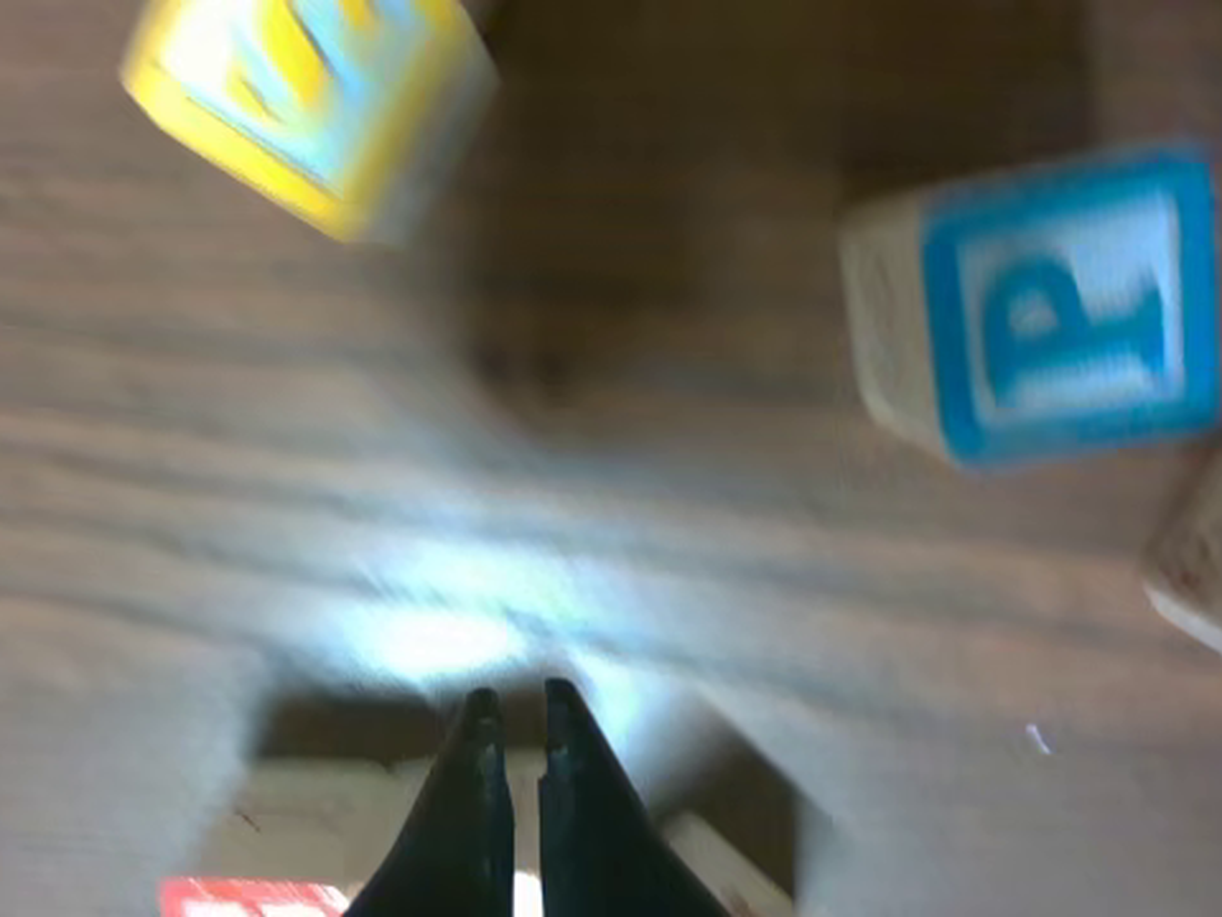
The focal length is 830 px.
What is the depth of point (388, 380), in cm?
13.1
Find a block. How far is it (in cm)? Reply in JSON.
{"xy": [1029, 276], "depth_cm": 9.1}
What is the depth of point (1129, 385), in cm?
9.2
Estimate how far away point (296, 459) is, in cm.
13.6
